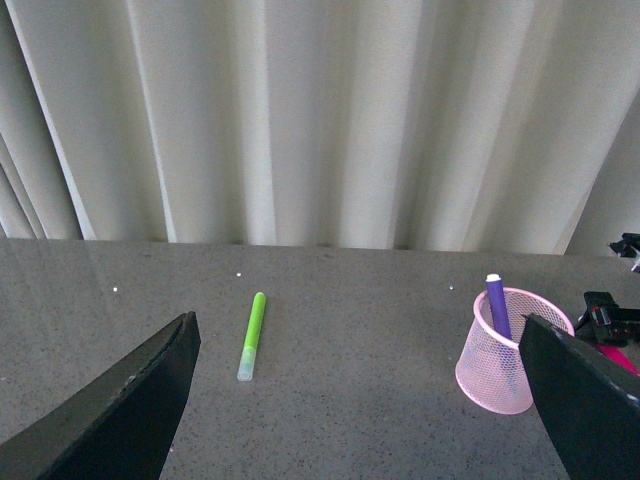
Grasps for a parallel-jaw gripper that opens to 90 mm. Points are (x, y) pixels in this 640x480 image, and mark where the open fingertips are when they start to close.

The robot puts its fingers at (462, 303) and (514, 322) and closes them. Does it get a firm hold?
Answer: Yes

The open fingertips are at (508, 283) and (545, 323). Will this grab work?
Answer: No

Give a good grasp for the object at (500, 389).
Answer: [[458, 319], [525, 371]]

